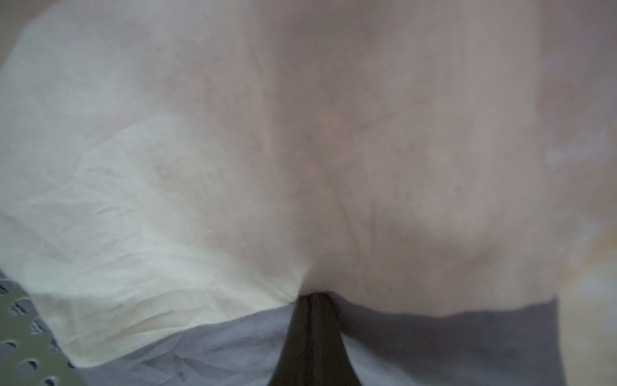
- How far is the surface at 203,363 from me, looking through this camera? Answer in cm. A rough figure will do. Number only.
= 12
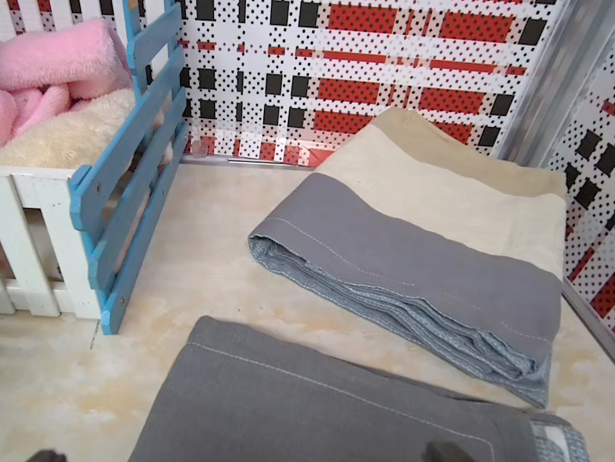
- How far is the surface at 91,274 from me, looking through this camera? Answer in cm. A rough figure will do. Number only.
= 21
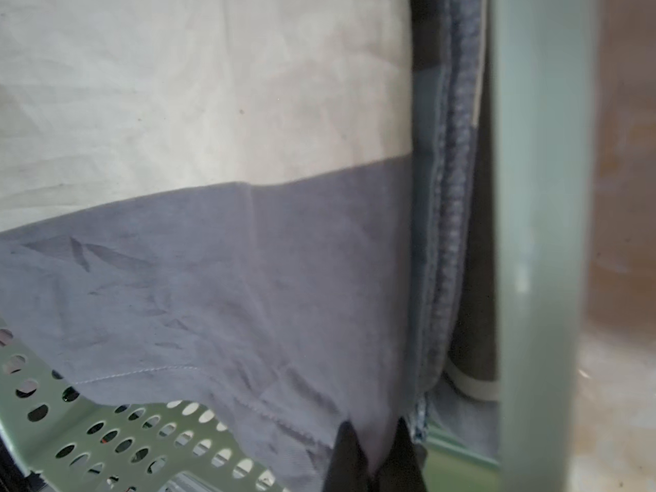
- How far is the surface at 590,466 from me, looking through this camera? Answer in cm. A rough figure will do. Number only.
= 11
